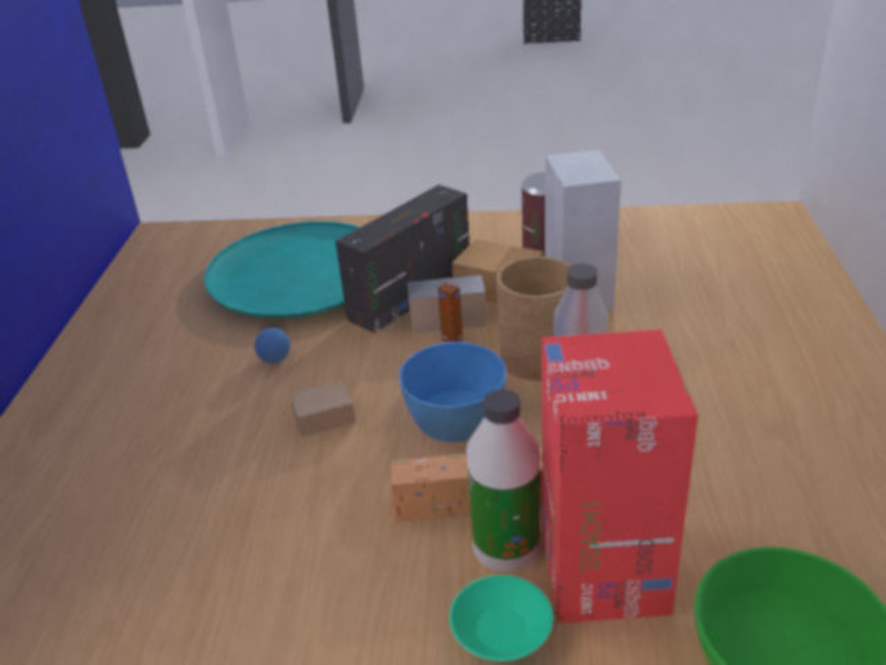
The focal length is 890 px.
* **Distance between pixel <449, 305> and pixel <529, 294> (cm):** 9.5 centimetres
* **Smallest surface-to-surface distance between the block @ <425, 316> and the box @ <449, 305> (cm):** 1.1 centimetres
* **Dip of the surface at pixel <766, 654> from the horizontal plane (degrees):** 0°
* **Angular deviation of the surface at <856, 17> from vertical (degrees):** 0°
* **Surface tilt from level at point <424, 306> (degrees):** 90°
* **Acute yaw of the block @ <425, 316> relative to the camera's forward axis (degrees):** 88°
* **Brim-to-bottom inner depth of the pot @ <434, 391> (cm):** 5.6 centimetres
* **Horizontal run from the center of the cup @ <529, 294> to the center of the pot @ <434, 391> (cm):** 13.8 centimetres
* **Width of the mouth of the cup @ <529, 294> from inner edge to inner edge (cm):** 8.1 centimetres
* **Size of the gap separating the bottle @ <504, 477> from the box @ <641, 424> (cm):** 0.4 centimetres
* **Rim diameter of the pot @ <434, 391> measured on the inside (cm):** 11.0 centimetres
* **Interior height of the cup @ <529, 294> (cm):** 10.6 centimetres
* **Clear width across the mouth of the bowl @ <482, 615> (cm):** 7.9 centimetres
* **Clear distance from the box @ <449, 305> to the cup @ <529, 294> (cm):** 5.3 centimetres
